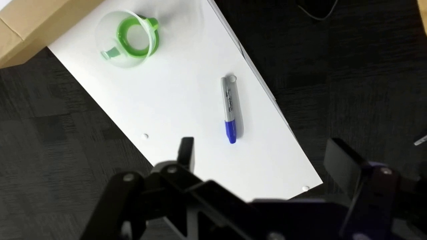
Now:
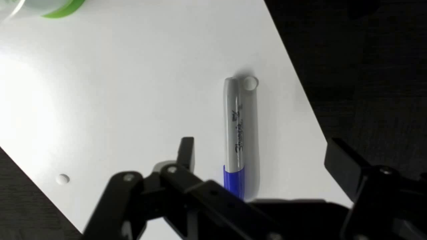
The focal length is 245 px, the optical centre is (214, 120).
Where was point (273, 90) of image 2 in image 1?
[243, 80]
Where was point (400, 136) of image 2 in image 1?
[367, 108]
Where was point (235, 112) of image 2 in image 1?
[227, 92]
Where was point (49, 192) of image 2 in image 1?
[137, 144]
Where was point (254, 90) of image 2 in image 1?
[234, 81]
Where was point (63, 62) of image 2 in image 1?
[146, 77]
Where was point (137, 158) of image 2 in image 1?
[182, 121]
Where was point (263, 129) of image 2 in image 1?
[241, 99]
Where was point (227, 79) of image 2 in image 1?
[221, 78]
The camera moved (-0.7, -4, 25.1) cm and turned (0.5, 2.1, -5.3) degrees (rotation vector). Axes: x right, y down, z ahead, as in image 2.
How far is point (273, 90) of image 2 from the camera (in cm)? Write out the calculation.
In image 1: (243, 80)
Lens distortion: small
With the camera's turn undone = (243, 80) rotated by (-0.5, -2.1, 5.3) degrees = (237, 85)
Parallax in x = 237 - 273 = -36 px
Pixels from centre = 237 - 214 = 23 px
Depth = (focal length · move right - pixels from centre · move ahead) / parallax = (245 · (-0.7) - 23 · 25.1) / (-36) = (-171.5 - 577.3) / (-36) = -748.8 / (-36) = 20.8 cm
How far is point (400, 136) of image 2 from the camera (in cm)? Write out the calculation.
In image 1: (367, 108)
Lens distortion: small
With the camera's turn undone = (367, 108) rotated by (-0.5, -2.1, 5.3) degrees = (355, 124)
Parallax in x = 355 - 400 = -45 px
Pixels from centre = 355 - 214 = 141 px
Depth = (focal length · move right - pixels from centre · move ahead) / parallax = (245 · (-0.7) - 141 · 25.1) / (-45) = (-171.5 - 3539.1) / (-45) = -3710.6 / (-45) = 82.5 cm
